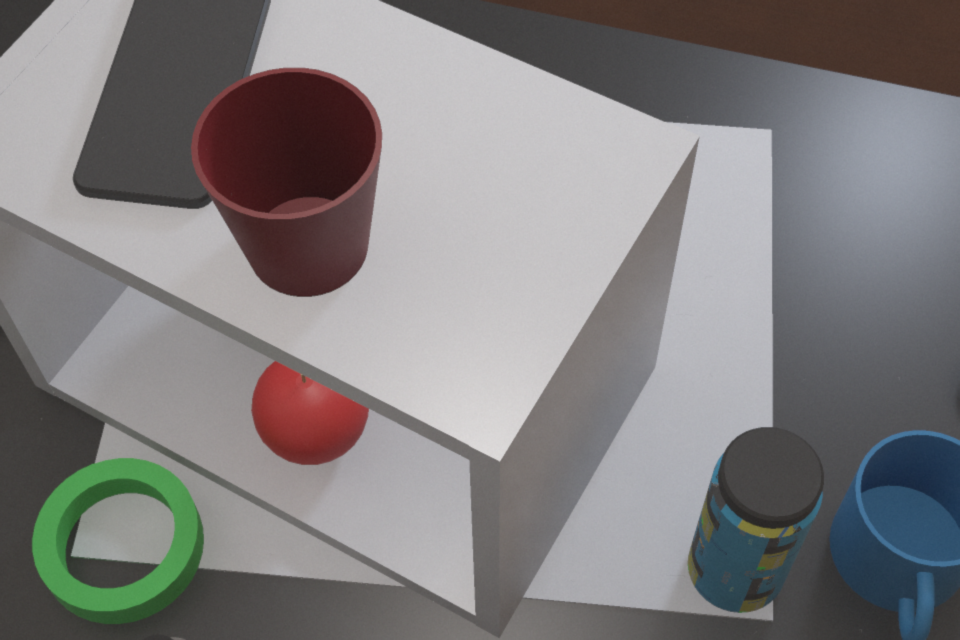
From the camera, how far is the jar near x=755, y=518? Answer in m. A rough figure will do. 0.81
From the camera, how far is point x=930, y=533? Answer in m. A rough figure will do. 0.95
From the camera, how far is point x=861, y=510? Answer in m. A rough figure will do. 0.88
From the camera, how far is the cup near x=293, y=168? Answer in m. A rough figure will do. 0.76
